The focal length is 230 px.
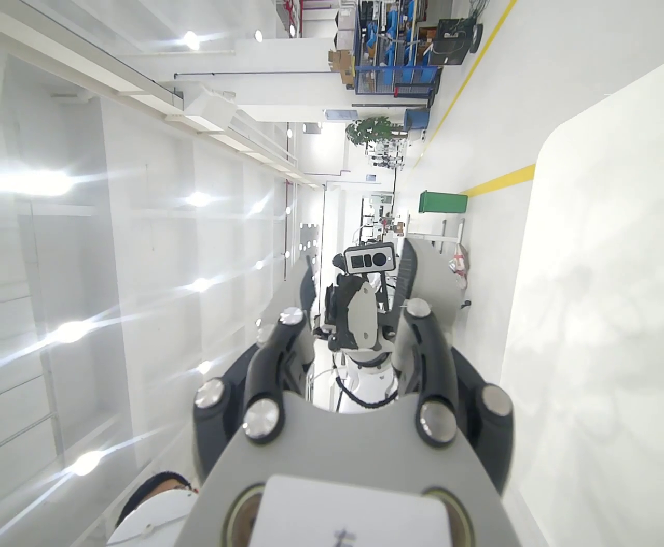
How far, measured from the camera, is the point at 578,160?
1.068 ft

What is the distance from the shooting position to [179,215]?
14.467 feet

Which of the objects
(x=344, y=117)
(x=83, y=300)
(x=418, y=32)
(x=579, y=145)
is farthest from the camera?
(x=344, y=117)

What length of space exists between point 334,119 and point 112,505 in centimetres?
792.9

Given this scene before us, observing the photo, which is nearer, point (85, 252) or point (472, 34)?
point (472, 34)

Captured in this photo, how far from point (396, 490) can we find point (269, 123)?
7.752 meters

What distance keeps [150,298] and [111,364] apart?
3.416 ft

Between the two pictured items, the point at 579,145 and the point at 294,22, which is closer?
the point at 579,145

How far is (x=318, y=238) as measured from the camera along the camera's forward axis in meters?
8.059

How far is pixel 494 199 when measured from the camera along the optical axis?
1.904m

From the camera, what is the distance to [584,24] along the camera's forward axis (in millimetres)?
1153

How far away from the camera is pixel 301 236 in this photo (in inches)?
320.45

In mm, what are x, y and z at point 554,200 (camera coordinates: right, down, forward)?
(319, -87, 364)

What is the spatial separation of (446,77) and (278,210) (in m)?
5.471

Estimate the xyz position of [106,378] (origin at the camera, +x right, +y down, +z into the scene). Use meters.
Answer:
(-3.732, 1.864, 3.506)

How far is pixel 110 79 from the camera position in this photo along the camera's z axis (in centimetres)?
339.9

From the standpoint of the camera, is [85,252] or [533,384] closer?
[533,384]

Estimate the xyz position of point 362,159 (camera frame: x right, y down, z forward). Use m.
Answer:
(0.339, -3.123, 7.497)

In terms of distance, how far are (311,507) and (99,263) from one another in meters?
4.988

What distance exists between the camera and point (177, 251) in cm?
433.7

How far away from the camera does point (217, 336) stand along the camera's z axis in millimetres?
4979

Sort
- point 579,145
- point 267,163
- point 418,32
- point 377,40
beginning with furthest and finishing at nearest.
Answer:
point 267,163 > point 377,40 > point 418,32 > point 579,145

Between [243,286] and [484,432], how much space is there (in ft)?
20.782
